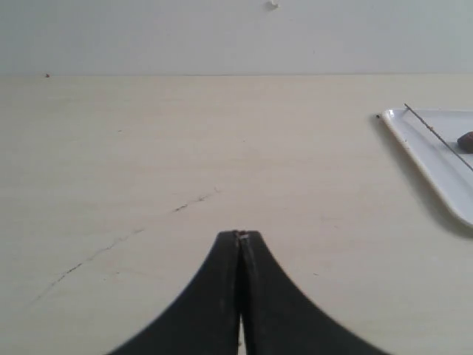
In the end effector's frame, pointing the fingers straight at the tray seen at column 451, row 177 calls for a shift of 9.9 inches right and 3.8 inches down.
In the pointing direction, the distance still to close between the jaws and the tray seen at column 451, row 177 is 11.6 inches.
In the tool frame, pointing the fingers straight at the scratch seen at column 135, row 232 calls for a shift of 3.8 inches left and 4.5 inches down.
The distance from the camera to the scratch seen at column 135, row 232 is 13.8 inches.
